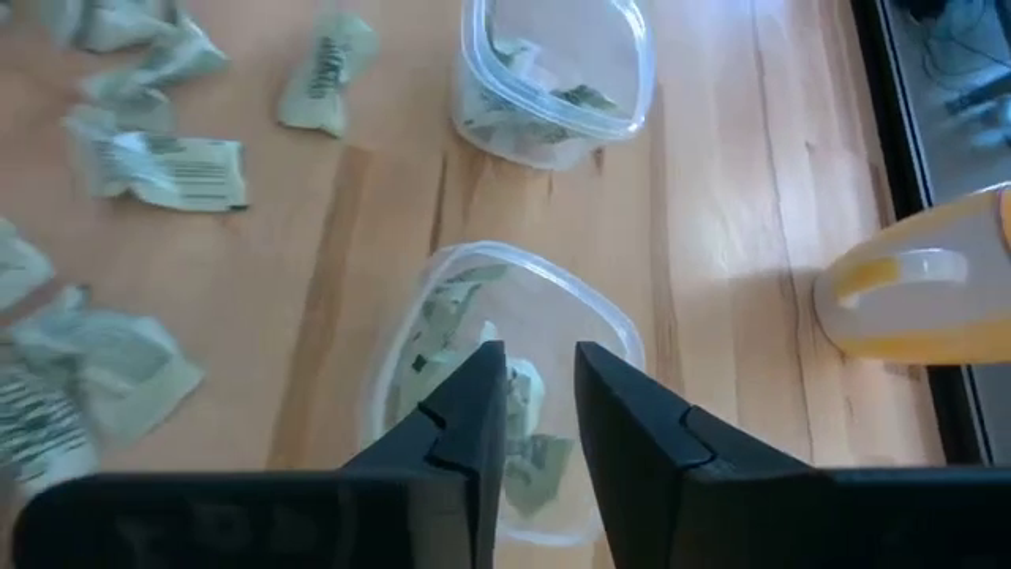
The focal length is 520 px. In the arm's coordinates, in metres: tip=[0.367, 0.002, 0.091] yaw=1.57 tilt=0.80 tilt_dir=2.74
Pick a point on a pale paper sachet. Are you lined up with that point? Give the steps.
Pale paper sachet: pixel (345, 41)
Spot straight below the gripper: (429, 417)
Error right in the image ≈ -0.051 m
Error up in the image ≈ 0.152 m
Image right, in the arm's axes = (cos(yaw), sin(yaw)) = (cos(1.57), sin(1.57)) = (0.001, 1.000)
Image up, in the arm's axes = (-sin(yaw), cos(yaw)) = (-1.000, 0.001)
Move = error right × image right + error up × image up = -0.051 × (0.001, 1.000) + 0.152 × (-1.000, 0.001) = (-0.152, -0.051) m
Target = tip + move = (0.367, 0.002) + (-0.152, -0.051) = (0.215, -0.049) m
Distance to move = √((-0.152)² + (-0.051)²) = 0.160 m
Lined up (within 0.02 m)? 0.160 ≥ 0.02, so no
